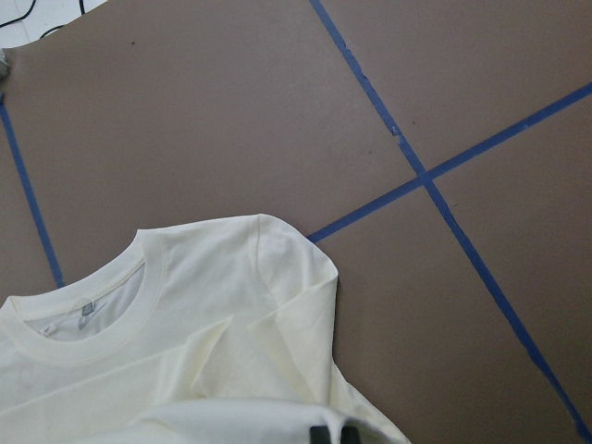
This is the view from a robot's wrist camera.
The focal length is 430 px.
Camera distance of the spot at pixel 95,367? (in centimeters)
roughly 43.5cm
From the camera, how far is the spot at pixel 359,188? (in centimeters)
roughly 43.7cm
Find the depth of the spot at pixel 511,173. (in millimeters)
roughly 415mm
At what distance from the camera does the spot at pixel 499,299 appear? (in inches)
roughly 15.4in
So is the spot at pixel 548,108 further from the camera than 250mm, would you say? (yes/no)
yes
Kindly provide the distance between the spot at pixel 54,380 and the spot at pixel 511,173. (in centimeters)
roughly 50.4cm
